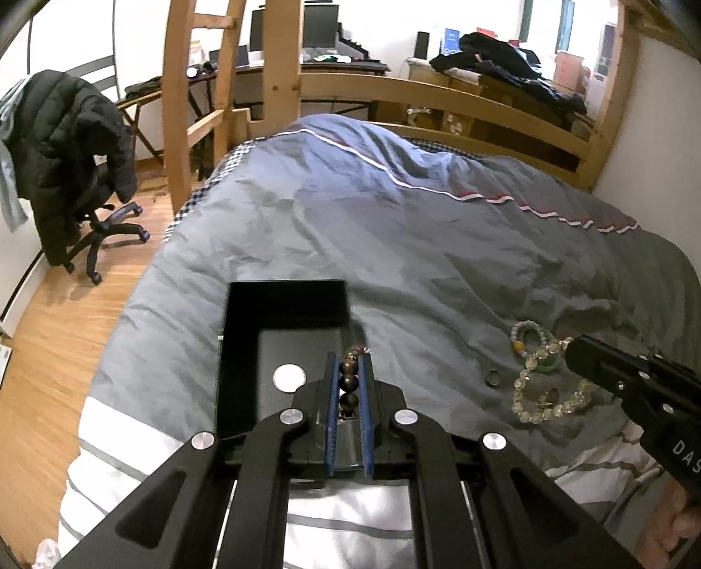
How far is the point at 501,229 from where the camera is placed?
448 millimetres

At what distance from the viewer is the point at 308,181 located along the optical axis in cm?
39.7

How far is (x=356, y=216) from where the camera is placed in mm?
411

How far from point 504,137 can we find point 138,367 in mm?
1086

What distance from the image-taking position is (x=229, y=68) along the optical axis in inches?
20.44

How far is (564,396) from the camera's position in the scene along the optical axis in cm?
26.9

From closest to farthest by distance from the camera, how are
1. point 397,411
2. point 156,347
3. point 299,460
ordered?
1. point 299,460
2. point 397,411
3. point 156,347

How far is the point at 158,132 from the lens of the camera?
161.2cm

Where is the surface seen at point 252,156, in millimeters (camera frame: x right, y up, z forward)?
(-156, 207, 402)

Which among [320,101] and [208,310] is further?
[320,101]

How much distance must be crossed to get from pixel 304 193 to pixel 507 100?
0.805 metres

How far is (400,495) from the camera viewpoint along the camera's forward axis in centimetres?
19.5

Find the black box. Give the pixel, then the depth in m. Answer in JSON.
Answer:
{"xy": [243, 358], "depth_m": 0.266}

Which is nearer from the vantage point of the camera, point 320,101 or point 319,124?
point 319,124

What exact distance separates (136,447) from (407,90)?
0.877 m

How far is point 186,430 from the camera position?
0.636 ft

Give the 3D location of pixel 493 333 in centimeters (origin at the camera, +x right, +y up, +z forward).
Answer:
(18.3, -6.1, 32.5)

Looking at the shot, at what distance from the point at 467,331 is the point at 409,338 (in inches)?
3.03
